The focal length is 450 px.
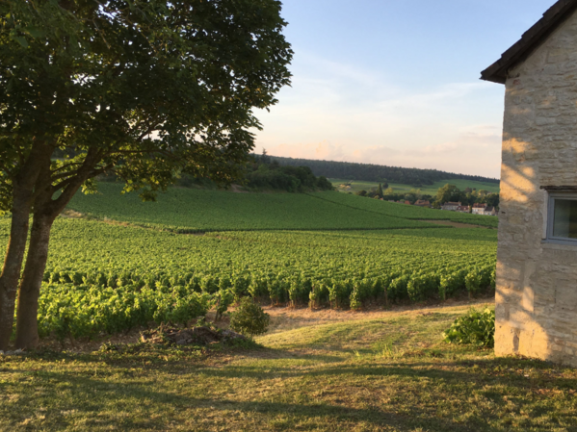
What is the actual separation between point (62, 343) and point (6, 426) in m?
7.79

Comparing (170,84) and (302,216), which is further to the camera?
(302,216)

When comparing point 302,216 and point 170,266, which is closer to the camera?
point 170,266

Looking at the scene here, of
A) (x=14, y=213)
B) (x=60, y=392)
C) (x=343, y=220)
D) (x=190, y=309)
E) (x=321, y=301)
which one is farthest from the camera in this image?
(x=343, y=220)

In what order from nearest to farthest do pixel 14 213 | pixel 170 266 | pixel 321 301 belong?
1. pixel 14 213
2. pixel 321 301
3. pixel 170 266

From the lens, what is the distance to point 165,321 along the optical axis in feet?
48.9

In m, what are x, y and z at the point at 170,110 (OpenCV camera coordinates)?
(-2.17, -1.94, 8.39)

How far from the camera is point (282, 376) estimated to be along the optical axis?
714cm

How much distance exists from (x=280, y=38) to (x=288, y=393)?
287 inches

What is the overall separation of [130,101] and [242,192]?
7208cm

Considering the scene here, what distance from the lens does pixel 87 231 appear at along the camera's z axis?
43822mm

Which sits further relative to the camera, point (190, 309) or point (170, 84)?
point (190, 309)

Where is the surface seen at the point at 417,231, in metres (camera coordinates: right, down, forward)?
(16.33, 1.96, 56.66)

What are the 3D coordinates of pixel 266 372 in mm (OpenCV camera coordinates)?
(-367, 2623, 7573)

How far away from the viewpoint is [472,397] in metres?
5.43

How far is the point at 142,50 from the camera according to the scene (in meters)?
8.39

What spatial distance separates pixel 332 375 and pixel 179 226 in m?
44.6

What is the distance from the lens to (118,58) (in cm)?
899

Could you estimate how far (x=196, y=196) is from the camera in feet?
238

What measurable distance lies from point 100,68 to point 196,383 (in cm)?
576

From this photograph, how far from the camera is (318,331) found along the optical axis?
43.9 ft

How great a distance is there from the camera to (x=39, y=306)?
14.0m

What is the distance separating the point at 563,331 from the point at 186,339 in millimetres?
7494
